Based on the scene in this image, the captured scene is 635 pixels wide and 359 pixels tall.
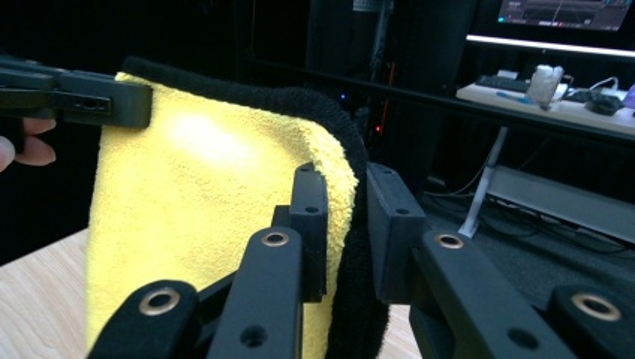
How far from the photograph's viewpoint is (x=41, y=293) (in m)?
0.409

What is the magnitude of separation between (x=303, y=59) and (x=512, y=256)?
1283mm

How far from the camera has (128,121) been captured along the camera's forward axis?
0.572 feet

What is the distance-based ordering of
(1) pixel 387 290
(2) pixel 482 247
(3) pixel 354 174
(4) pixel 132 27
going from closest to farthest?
(1) pixel 387 290, (3) pixel 354 174, (4) pixel 132 27, (2) pixel 482 247

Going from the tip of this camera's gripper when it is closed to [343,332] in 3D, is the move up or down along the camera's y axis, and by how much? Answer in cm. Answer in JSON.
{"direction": "down", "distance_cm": 3.6}

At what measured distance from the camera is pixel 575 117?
87.4 centimetres

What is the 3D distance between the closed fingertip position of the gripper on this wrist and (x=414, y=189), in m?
1.583

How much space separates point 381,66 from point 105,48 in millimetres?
1372

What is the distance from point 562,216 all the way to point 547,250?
0.833 feet

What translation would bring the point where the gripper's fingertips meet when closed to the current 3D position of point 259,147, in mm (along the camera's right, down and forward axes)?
(-32, -20, 21)

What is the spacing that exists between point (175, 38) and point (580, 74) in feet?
4.979

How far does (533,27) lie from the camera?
3.707 feet

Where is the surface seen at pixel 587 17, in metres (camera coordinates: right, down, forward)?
(0.861, -0.516, 1.029)

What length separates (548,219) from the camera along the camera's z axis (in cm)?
174.3

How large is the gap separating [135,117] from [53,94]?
3.6cm

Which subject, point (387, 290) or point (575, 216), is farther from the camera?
point (575, 216)

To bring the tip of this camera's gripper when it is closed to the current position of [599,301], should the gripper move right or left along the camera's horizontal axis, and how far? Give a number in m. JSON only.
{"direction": "right", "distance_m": 0.038}

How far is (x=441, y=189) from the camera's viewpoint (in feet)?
6.359

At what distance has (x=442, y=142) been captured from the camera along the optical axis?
1.890 metres

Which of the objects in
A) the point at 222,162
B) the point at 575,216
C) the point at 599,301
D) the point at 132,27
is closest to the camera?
the point at 599,301

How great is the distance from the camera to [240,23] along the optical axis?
1.304m

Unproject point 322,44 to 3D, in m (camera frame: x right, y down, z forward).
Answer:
(0.025, -0.582, 1.398)

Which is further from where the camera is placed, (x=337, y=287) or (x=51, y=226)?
(x=51, y=226)

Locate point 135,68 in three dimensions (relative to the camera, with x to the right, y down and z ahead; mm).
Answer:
(-101, -62, 179)

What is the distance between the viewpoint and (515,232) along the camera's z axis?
1633 millimetres

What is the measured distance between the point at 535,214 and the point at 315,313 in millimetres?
2073
